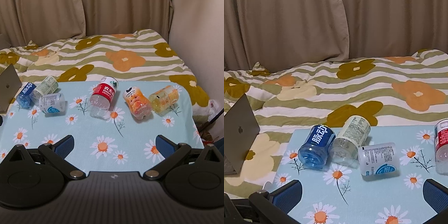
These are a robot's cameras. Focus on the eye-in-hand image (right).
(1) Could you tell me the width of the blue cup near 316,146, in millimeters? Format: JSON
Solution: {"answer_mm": 56}
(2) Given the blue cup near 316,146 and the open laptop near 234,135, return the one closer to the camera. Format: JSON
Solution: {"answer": "blue cup"}
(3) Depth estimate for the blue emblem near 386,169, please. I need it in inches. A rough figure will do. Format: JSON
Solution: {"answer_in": 14}
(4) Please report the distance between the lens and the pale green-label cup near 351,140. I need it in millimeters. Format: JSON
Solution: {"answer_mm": 390}
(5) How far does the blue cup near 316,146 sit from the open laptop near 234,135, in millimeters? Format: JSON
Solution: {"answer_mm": 473}
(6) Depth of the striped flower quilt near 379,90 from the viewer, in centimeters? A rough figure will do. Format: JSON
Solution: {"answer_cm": 92}
